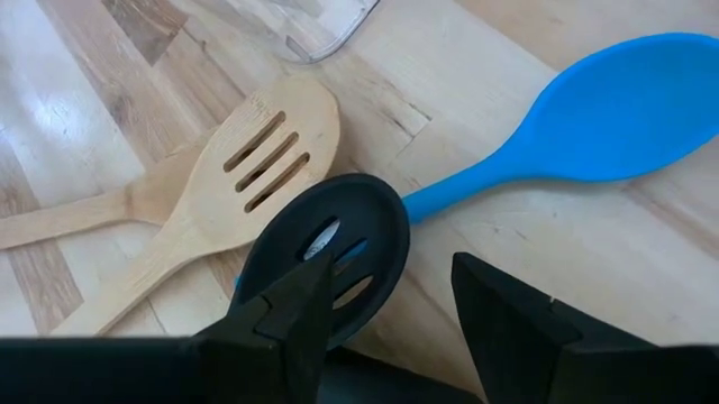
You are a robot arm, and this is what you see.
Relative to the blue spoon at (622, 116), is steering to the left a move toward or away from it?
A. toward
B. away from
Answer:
B
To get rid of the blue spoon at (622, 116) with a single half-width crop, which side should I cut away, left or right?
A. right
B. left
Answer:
A
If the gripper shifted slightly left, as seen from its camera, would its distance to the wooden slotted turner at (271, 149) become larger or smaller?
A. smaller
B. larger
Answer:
A
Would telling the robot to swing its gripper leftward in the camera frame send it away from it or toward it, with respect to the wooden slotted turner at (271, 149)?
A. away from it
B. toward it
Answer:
B
